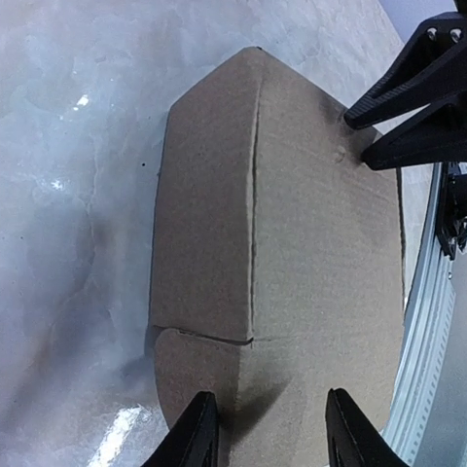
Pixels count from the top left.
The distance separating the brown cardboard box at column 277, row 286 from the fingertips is 3.6 cm.
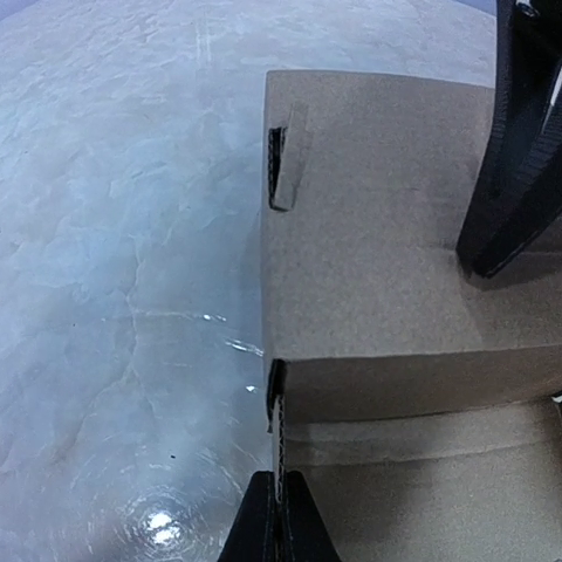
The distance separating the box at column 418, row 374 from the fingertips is 4.5 cm.
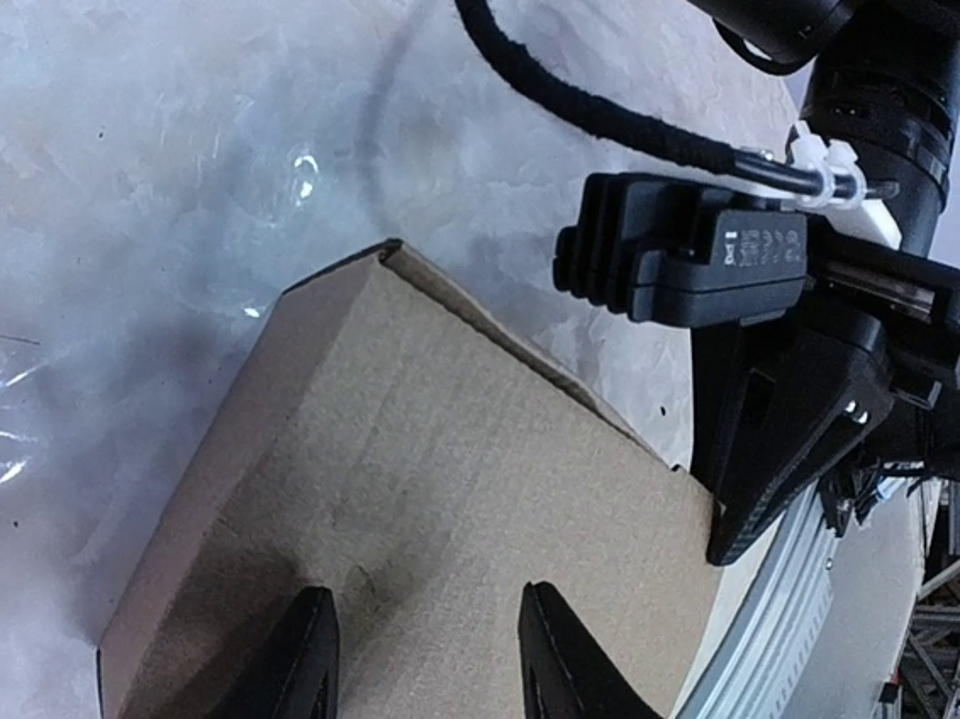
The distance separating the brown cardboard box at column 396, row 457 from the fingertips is 2.8 cm.
